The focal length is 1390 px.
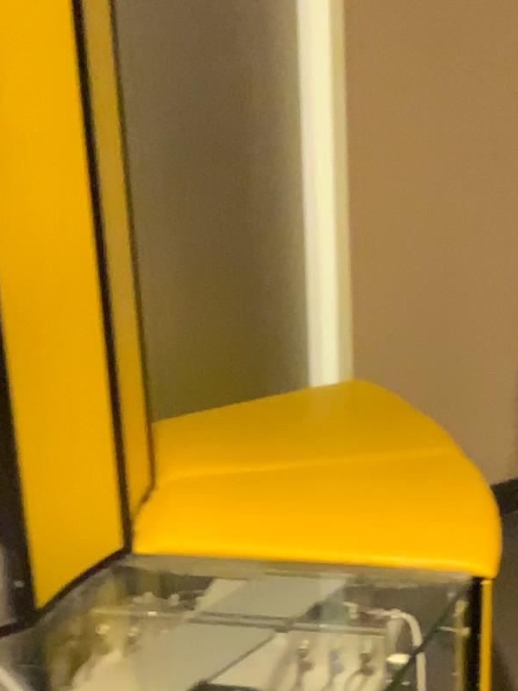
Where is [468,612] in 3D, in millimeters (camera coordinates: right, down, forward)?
(340, 433, 2226)

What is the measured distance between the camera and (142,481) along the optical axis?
8.06 ft

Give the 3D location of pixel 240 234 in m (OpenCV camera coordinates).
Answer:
(-0.04, -0.25, 3.18)

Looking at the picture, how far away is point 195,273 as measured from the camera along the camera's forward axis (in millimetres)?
3127

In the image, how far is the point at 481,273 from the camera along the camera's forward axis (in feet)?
10.9

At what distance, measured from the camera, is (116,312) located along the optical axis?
2.15 metres

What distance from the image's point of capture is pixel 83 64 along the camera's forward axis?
2.03 meters

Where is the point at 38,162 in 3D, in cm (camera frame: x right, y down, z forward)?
(-31, -25, 200)

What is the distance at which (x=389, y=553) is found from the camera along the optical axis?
2198mm

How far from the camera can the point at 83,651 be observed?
211 cm

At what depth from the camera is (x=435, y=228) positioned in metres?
3.25

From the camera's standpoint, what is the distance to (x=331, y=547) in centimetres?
221
